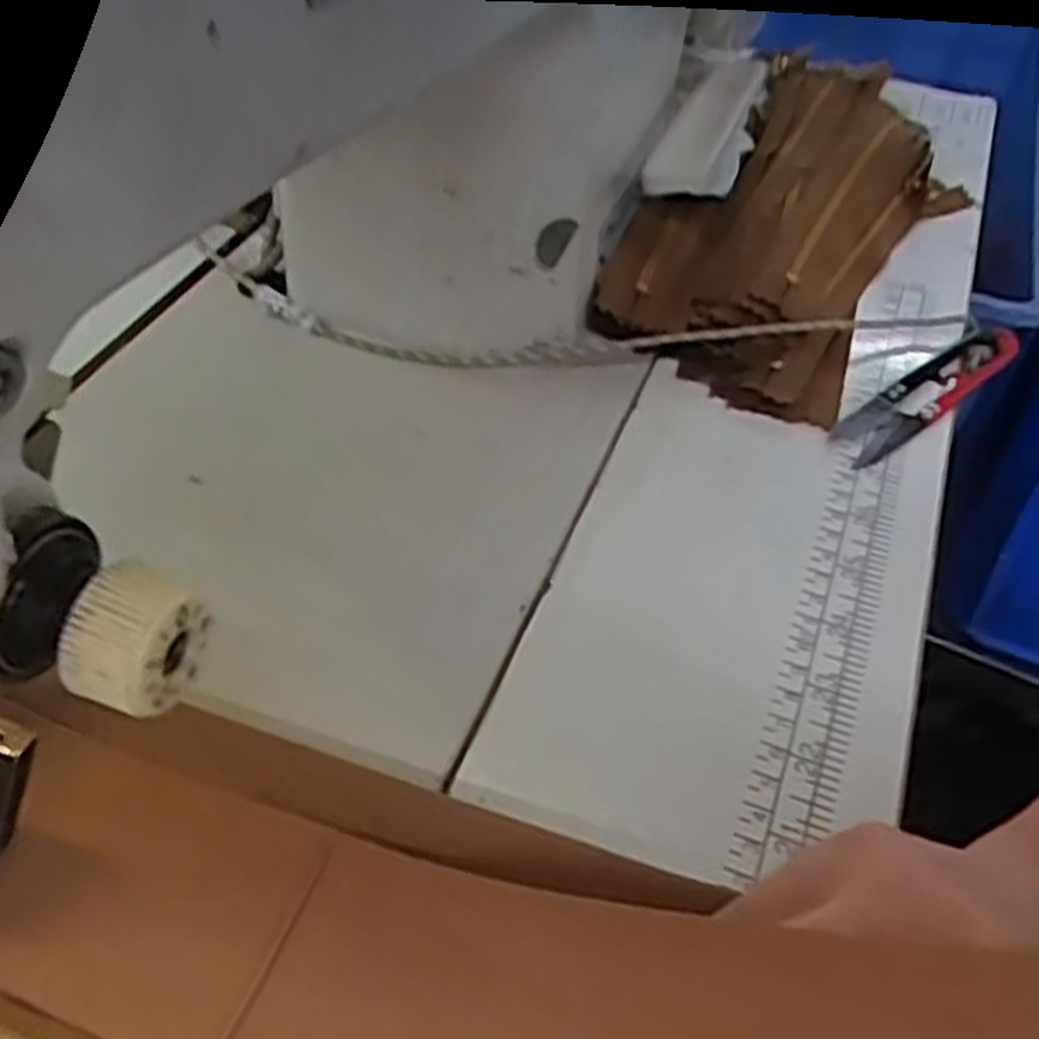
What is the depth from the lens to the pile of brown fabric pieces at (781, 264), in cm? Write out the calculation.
Opposite edges: (886, 67), (688, 380)
Actual size across the view ≈ 16.4 cm
Apparent size = √((886 - 688)² + (380 - 67)²) = 370 px
Focal length ≈ 1070 px
Distance = focal length · actual size / apparent size = 1070 · 16.4 / 370 = 47.4 cm
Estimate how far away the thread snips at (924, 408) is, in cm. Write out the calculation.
Opposite edges: (853, 462), (1019, 341)
Actual size across the view ≈ 7.9 cm
Apparent size = √((1019 - 853)² + (462 - 341)²) = 205 px
Distance = focal length · actual size / apparent size = 1070 · 7.9 / 205 = 41.2 cm
